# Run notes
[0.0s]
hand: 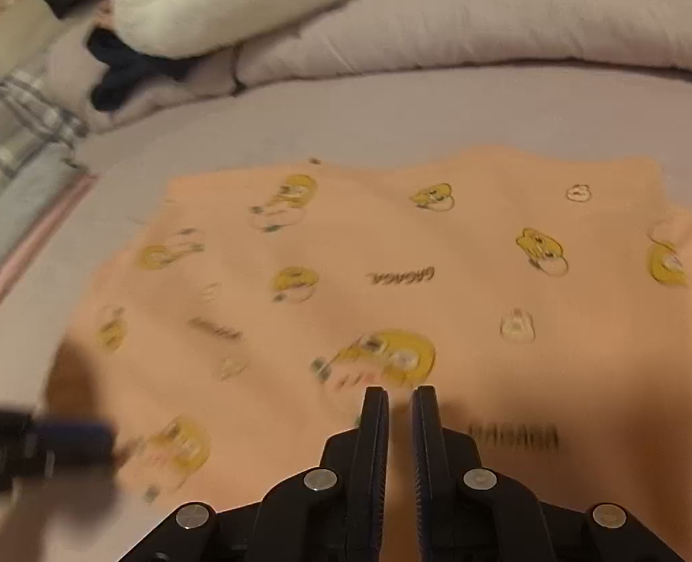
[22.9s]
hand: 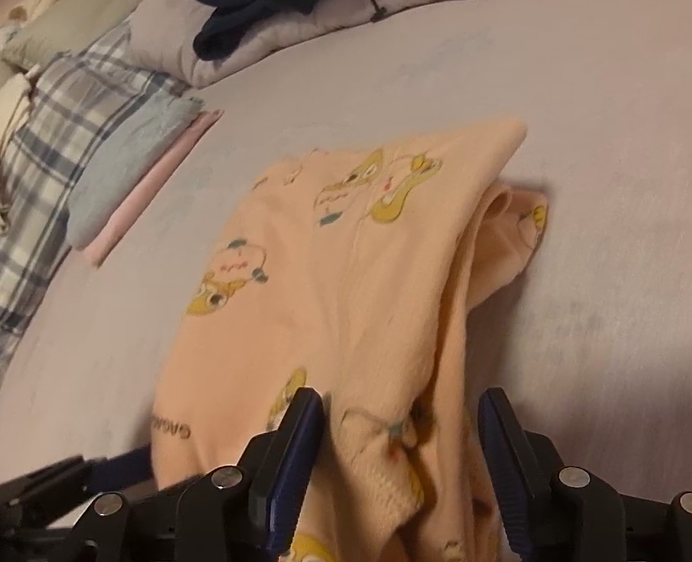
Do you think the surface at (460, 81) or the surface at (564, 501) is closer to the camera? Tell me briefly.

The surface at (564, 501), by the look of it.

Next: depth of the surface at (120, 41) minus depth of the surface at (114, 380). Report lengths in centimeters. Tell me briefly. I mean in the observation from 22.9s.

The surface at (120, 41) is farther by 42.1 cm.

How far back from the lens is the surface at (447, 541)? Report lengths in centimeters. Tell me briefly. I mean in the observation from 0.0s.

Roughly 6.5 cm.

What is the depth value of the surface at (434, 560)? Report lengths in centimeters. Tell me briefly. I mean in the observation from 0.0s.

6.4 cm or so.

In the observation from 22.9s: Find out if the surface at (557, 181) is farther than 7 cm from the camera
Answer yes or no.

yes

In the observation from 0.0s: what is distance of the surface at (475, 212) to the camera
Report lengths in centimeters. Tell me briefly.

I'd estimate 19.4 cm.

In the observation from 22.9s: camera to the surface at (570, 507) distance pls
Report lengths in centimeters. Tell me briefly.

Its depth is about 6.2 cm.

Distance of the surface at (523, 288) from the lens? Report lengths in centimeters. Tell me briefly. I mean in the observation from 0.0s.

The depth is 15.7 cm.

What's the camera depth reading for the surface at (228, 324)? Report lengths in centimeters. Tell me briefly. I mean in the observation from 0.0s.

It's roughly 20.5 cm from the lens.

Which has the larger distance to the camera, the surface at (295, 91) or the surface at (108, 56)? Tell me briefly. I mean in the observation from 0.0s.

My answer is the surface at (108, 56).

